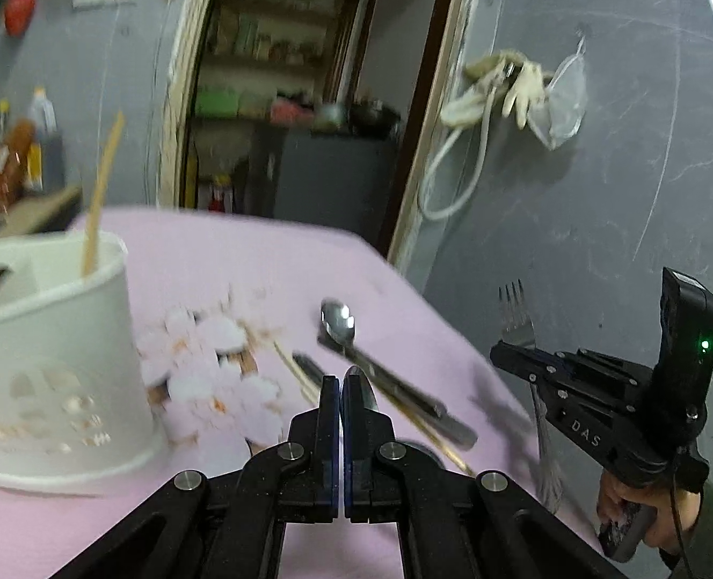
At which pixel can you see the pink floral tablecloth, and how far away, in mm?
(227,262), 365 mm

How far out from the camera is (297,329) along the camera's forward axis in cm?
29.7

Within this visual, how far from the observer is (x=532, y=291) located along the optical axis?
0.740 metres

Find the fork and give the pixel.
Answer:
(516, 315)

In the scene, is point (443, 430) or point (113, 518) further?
point (443, 430)

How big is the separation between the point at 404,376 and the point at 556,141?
0.661 metres

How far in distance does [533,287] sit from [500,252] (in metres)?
0.143

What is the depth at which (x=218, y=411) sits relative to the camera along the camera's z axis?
0.636 ft

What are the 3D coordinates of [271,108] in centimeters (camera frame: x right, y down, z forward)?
(-45.6, -101.7, 160.3)

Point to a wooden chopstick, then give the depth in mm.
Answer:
(100, 190), 106 mm

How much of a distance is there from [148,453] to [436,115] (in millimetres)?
993

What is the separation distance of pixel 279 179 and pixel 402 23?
1009 mm

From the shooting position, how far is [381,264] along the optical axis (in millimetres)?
464

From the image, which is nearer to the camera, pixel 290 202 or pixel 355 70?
pixel 290 202

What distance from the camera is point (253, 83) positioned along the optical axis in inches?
64.66

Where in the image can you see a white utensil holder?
[28, 369]

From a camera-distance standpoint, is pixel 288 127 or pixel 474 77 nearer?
pixel 474 77

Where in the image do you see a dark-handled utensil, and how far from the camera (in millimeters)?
(309, 367), 257 millimeters

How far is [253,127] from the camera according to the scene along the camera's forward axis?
1.781m

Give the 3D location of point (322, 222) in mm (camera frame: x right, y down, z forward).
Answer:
(-131, -265, 1282)

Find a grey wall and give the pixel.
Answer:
(630, 180)

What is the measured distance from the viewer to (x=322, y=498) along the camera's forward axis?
0.214 ft

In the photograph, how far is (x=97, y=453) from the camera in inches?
4.18
